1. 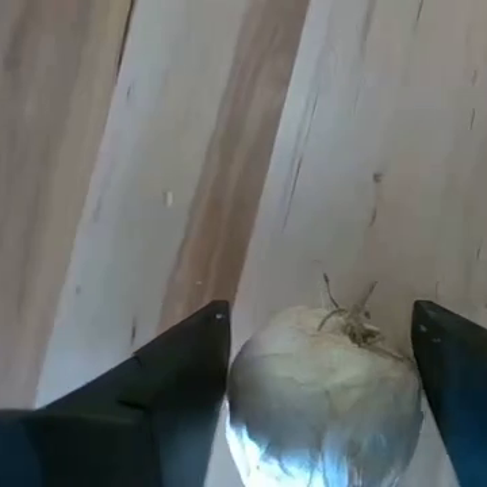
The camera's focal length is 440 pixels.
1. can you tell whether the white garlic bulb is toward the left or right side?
right
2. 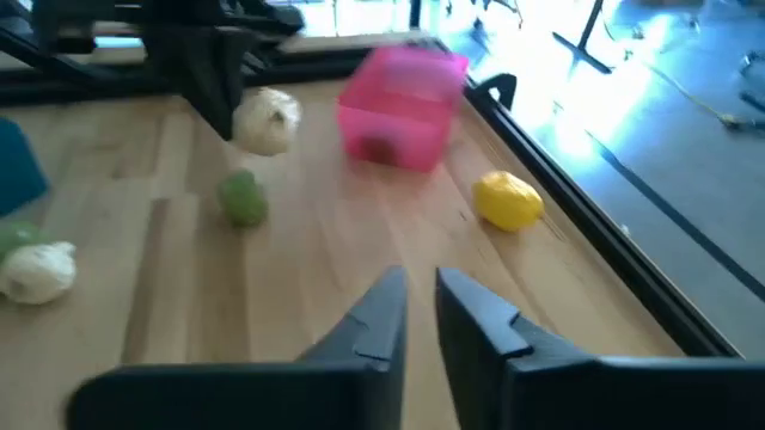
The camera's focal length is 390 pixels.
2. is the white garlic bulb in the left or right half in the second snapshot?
left
